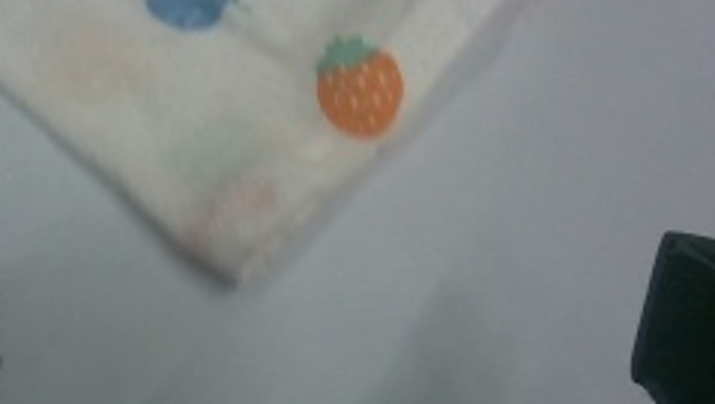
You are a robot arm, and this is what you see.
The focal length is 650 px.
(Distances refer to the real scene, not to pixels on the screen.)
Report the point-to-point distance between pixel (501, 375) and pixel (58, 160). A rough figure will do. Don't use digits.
eleven centimetres
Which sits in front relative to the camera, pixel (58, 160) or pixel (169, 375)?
pixel (169, 375)
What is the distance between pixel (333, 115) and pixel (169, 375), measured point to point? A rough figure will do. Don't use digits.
eight centimetres
